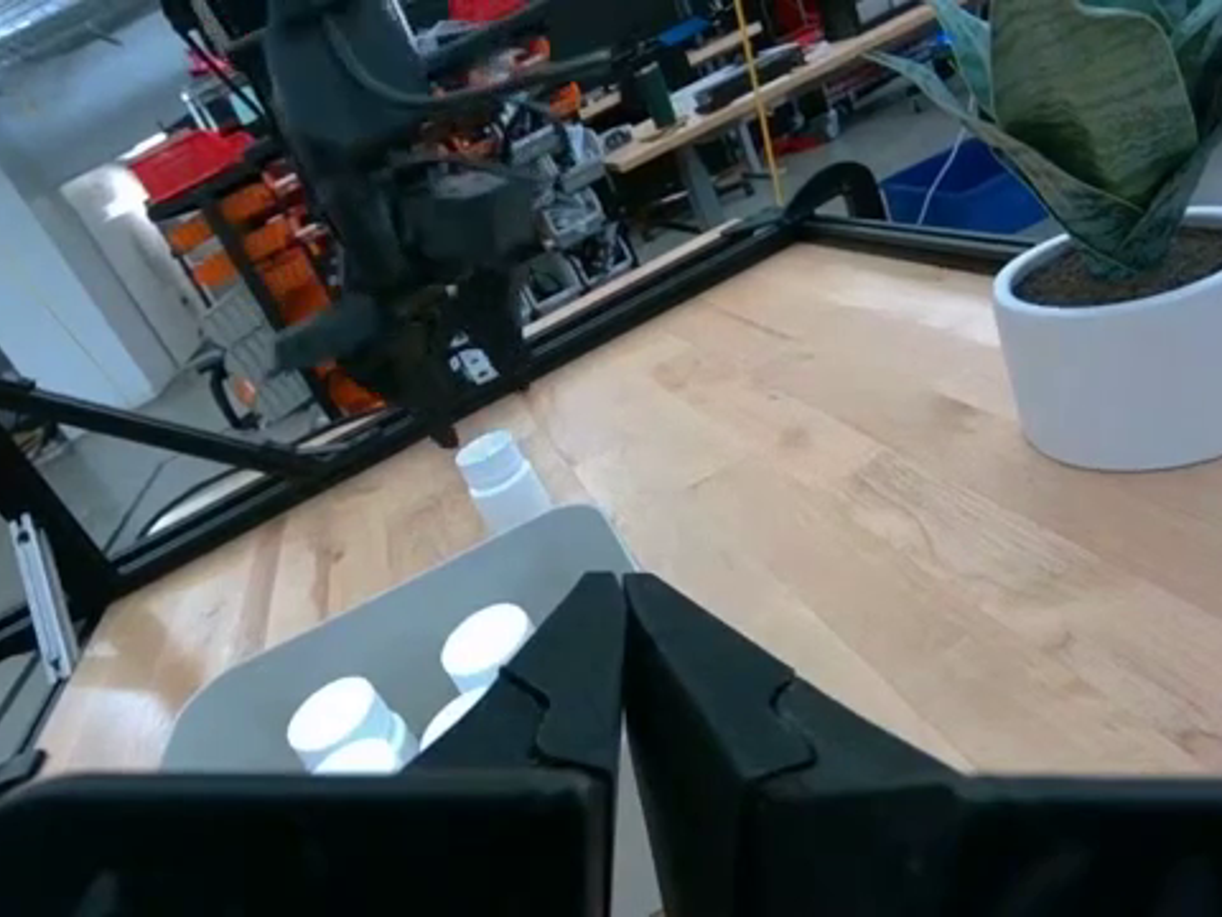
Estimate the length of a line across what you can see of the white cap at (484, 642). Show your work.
Real span ≈ 3.6 cm
Endpoints: (454, 678), (516, 604)
Span in the image = √((516 − 454)² + (678 − 604)²) = 97 px
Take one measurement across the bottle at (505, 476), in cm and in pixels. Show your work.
Real span ≈ 3.6 cm
Endpoints: (473, 493), (529, 465)
Span in the image = √((529 − 473)² + (493 − 465)²) = 63 px
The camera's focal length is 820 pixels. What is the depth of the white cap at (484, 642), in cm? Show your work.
Distance from the camera = focal length × real span ÷ span in the image = 820 × 3.6 ÷ 97 = 30.4 cm
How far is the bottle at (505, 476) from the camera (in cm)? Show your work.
Distance from the camera = focal length × real span ÷ span in the image = 820 × 3.6 ÷ 63 = 46.9 cm
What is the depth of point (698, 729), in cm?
6.9
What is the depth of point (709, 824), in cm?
6.8
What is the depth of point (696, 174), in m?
2.811
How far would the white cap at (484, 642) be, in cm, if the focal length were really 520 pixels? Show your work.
Distance from the camera = focal length × real span ÷ span in the image = 520 × 3.6 ÷ 97 = 19.3 cm
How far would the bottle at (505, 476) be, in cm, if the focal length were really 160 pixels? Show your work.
Distance from the camera = focal length × real span ÷ span in the image = 160 × 3.6 ÷ 63 = 9.1 cm
